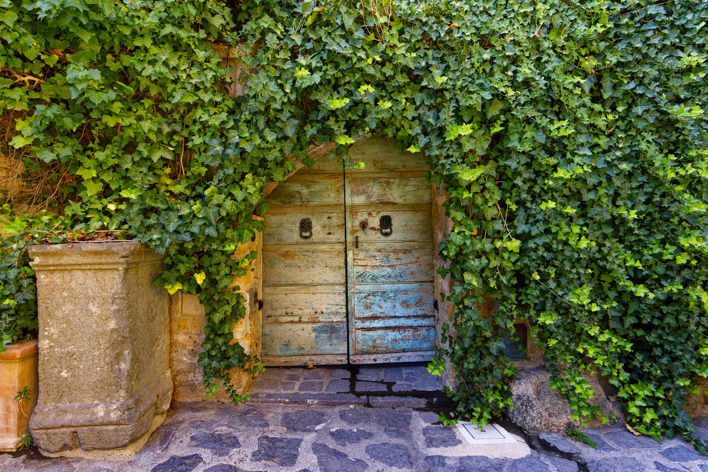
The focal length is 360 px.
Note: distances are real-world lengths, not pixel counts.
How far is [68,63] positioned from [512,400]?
3.48 m

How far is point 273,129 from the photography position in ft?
7.35

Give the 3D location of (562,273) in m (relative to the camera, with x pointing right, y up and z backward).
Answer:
(1.29, -0.23, -2.20)

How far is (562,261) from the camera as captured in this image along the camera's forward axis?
2.19 meters

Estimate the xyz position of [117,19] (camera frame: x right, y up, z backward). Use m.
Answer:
(-1.31, 1.20, -1.97)

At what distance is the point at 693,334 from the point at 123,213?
3.49 meters

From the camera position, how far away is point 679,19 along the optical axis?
2.09 meters

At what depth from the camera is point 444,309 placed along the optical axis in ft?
8.94

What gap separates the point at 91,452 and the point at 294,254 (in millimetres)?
1814

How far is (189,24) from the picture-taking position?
2.16 metres

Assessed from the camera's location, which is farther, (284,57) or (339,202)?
(339,202)

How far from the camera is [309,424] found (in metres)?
2.27

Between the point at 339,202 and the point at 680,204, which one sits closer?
the point at 680,204

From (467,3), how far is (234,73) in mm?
1554

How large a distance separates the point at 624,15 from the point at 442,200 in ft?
4.97

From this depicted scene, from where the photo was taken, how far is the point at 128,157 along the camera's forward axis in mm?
2166

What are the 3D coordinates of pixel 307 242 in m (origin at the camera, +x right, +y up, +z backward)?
(-0.41, -0.06, -3.12)

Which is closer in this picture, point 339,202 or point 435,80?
point 435,80

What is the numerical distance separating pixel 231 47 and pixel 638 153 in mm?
2679

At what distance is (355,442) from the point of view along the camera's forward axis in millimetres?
2102

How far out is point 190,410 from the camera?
238 centimetres
